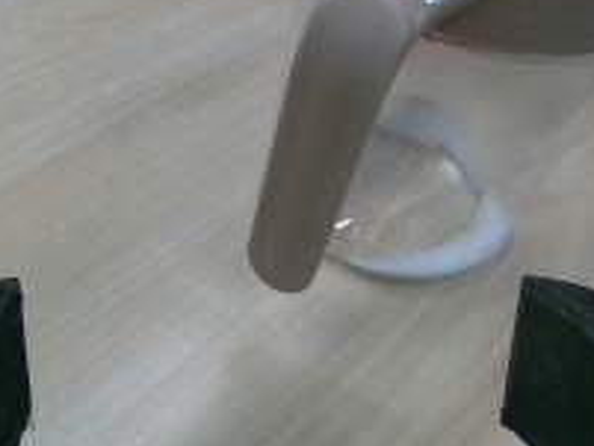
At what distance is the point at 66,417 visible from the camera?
143 mm

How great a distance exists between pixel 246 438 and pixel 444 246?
7.6 centimetres

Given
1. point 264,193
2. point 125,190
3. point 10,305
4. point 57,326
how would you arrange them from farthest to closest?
point 125,190 → point 57,326 → point 264,193 → point 10,305

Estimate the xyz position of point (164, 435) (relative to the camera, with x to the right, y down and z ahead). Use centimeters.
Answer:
(-3.1, 5.0, 14.5)

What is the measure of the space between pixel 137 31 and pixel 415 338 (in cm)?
16.2

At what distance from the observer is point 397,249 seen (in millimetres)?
182

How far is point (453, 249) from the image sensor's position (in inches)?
7.24

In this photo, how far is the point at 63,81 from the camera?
224 millimetres

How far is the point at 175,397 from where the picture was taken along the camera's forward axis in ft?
0.50

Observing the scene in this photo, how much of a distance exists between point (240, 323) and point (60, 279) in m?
0.05

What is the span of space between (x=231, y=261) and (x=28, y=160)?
0.07 metres

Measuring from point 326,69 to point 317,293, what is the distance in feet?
0.27

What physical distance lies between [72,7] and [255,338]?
0.17m

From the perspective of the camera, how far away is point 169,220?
0.624 ft

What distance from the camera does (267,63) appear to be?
9.95 inches

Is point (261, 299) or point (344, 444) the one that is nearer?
point (344, 444)

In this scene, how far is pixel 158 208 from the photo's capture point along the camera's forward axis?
0.19 m

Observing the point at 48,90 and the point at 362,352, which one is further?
the point at 48,90

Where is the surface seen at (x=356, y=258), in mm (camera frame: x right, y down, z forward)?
(16, 10, 187)

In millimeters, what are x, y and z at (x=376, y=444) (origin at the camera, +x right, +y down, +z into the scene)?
(19, 54, 155)

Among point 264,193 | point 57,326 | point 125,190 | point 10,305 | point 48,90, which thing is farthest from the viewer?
point 48,90

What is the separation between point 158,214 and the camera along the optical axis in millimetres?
191

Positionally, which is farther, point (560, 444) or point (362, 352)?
point (362, 352)
